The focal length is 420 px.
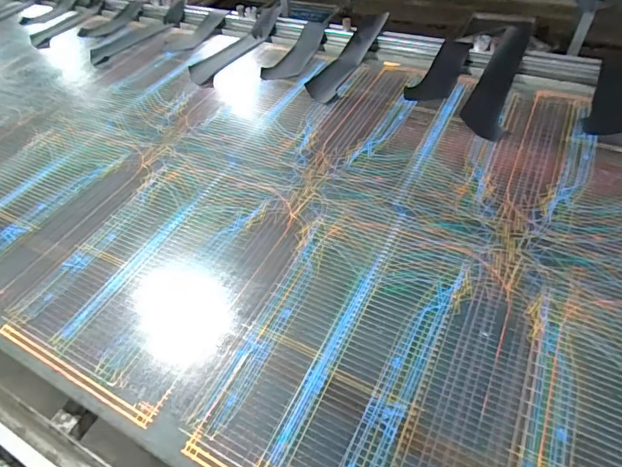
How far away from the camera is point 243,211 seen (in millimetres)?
777

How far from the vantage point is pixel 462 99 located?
0.963 meters

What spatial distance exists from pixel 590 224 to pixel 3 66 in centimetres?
151.9

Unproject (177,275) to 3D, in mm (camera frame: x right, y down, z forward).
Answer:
(-223, 69, 689)

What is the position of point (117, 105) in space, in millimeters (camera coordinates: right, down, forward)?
(-482, -318, 1022)

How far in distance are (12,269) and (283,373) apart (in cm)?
51.3

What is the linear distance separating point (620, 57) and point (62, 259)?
2412 mm

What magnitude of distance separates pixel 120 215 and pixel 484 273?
0.651m

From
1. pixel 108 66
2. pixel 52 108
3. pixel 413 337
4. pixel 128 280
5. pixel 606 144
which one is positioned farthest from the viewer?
pixel 108 66

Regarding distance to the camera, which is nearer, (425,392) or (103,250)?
(425,392)

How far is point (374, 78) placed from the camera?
104.0 centimetres

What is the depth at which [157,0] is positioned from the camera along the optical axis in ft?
4.411

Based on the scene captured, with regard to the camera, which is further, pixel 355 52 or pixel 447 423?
pixel 355 52

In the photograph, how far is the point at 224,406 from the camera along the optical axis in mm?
553

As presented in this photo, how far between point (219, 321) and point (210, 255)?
132 mm

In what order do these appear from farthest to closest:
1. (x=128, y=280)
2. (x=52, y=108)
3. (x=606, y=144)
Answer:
(x=52, y=108), (x=606, y=144), (x=128, y=280)

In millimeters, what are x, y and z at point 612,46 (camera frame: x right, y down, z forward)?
(1392, -861, 1966)

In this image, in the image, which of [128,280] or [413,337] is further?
[128,280]

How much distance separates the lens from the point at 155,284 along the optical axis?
0.679 m

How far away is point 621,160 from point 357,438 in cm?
74.1

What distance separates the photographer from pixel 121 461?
120.7 centimetres

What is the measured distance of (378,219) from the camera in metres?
0.752

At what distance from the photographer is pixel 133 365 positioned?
0.597 m
